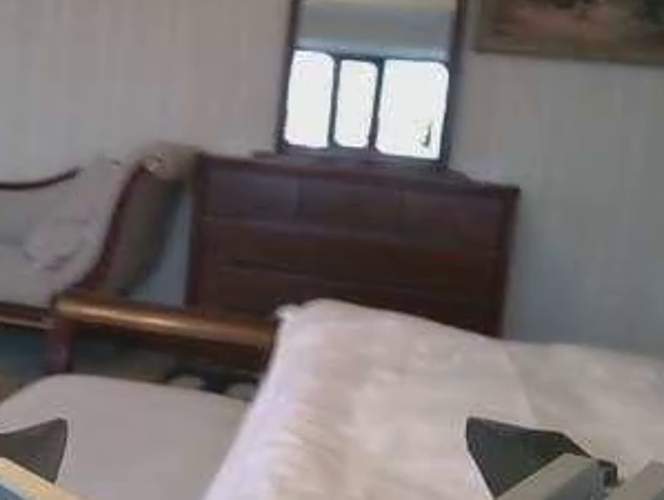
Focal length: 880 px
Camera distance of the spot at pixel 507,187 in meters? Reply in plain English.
The depth of the spot at pixel 507,187 is 3.13 m.
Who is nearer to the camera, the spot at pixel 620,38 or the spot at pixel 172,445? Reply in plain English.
Between the spot at pixel 620,38 and the spot at pixel 172,445, the one closer to the camera is the spot at pixel 172,445.
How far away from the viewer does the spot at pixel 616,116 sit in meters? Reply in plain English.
The depth at the spot at pixel 616,116 is 3.54 m.
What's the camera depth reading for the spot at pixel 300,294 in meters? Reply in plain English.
From the viewpoint of this photo, the spot at pixel 300,294 is 3.20 m away.
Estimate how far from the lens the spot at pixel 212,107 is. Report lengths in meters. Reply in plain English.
The depth at the spot at pixel 212,107 is 3.61 m.
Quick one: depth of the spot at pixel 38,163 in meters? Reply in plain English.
From where the picture was taken, the spot at pixel 38,163 is about 3.67 m away.
